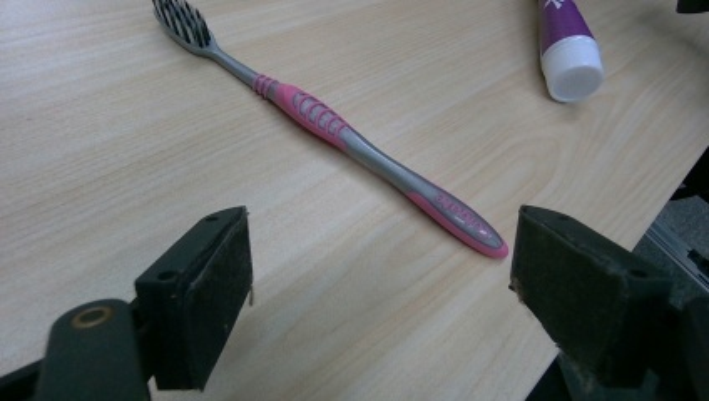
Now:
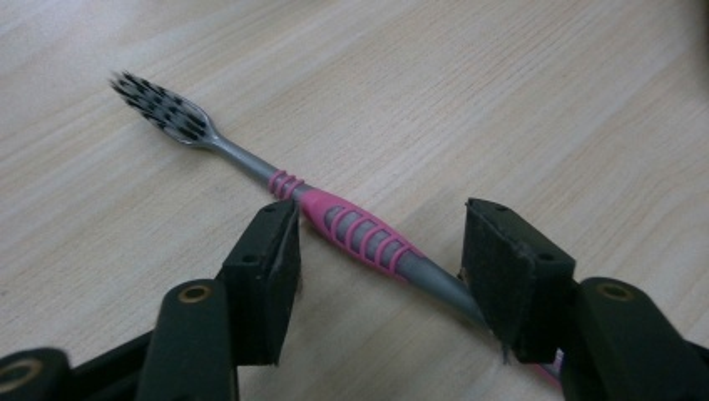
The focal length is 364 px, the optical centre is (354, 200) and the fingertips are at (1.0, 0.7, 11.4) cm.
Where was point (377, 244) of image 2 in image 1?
[326, 119]
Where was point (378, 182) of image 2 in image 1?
[331, 98]
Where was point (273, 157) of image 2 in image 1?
[257, 70]
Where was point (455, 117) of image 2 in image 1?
[383, 72]
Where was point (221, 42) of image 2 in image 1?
out of view
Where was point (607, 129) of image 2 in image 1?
[478, 97]
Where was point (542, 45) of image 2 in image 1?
[440, 46]
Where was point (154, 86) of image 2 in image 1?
[183, 1]
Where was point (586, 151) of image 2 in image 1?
[464, 105]
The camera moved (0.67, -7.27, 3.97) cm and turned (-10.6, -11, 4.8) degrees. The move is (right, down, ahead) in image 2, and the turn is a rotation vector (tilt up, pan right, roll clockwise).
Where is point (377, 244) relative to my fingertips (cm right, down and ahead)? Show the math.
Same point in image 1: (326, 119)
Lens distortion: small
Corrected for the turn = (326, 119) rotated by (10.6, 11, -4.8) degrees = (387, 44)
Disparity in y = 44 − 244 = -200 px
Pixels from centre = 44 − 200 = -156 px
Depth = (focal length × move down − pixels from centre × move ahead) ÷ disparity = (364 × (-7.27) − (-156) × 3.97) ÷ (-200) = (-2646.28 − (-619.32)) ÷ (-200) = -2026.96 ÷ (-200) = 10.1 cm
Right of the camera = (x − centre x) × depth ÷ focal length = (377 − 354) × 10.1 ÷ 364 = 0.6 cm
Down from the camera = (y − centre y) × depth ÷ focal length = (244 − 200) × 10.1 ÷ 364 = 1.2 cm
Offset = (right, down, depth) − fingertips = (0.6, 1.2, 10.1) − (1.0, 0.7, 11.4) = (-0.4, 0.5, -1.3) cm
Would the fingertips close on that exact spot? yes
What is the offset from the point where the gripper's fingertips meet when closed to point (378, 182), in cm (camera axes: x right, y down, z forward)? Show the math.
Same point in image 1: (331, 98)
Lens distortion: small
Corrected for the turn = (331, 98) rotated by (10.6, 11, -4.8) degrees = (390, 19)
Disparity in y = 19 − 182 = -163 px
Pixels from centre = 19 − 200 = -181 px
Depth = (focal length × move down − pixels from centre × move ahead) ÷ disparity = (364 × (-7.27) − (-181) × 3.97) ÷ (-163) = (-2646.28 − (-718.57)) ÷ (-163) = -1927.71 ÷ (-163) = 11.8 cm
Right of the camera = (x − centre x) × depth ÷ focal length = (378 − 354) × 11.8 ÷ 364 = 0.8 cm
Down from the camera = (y − centre y) × depth ÷ focal length = (182 − 200) × 11.8 ÷ 364 = -0.6 cm
Offset = (right, down, depth) − fingertips = (0.8, -0.6, 11.8) − (1.0, 0.7, 11.4) = (-0.2, -1.3, 0.4) cm
Would the fingertips close on that exact spot? maybe
